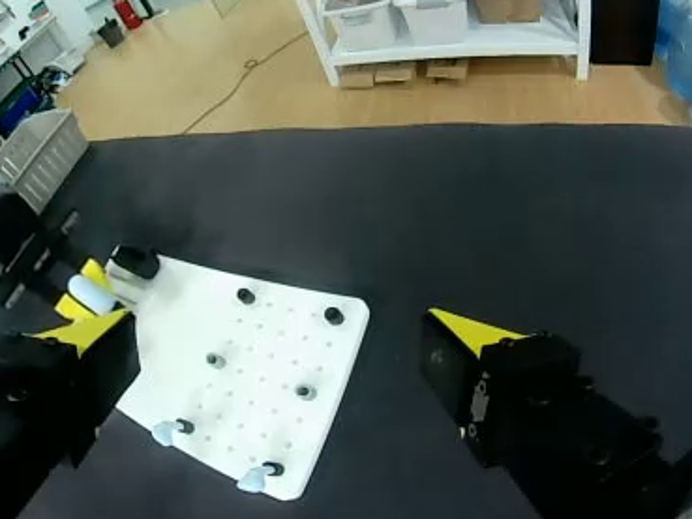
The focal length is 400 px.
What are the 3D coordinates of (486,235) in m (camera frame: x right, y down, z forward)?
(0.112, -0.016, 0.303)

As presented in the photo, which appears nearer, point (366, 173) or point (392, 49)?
point (366, 173)

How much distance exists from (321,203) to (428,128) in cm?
13.3

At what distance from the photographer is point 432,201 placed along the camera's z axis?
1.094 ft

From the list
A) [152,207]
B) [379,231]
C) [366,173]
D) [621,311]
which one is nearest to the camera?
[621,311]

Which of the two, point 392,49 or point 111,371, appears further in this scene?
point 392,49

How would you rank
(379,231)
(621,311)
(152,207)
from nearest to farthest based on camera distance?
(621,311) < (379,231) < (152,207)

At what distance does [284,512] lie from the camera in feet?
0.765

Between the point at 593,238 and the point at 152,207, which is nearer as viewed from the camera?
the point at 593,238

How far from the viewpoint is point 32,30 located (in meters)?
2.680

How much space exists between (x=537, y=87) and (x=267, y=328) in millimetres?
1513

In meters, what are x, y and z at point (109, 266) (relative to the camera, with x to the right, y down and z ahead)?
(-0.261, 0.019, 0.390)

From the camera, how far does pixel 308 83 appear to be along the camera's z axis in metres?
1.799

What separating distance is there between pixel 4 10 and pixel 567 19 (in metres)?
4.858

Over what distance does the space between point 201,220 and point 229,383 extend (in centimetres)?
18.8

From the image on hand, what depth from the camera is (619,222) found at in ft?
0.881

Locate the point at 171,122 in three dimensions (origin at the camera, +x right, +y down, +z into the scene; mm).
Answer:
(-979, -750, 1982)

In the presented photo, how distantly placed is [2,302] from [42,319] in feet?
0.315

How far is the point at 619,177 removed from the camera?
0.939ft

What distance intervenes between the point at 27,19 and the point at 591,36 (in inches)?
193.42

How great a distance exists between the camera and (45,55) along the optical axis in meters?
2.950

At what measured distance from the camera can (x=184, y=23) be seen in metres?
2.861

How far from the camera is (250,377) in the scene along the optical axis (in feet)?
0.947
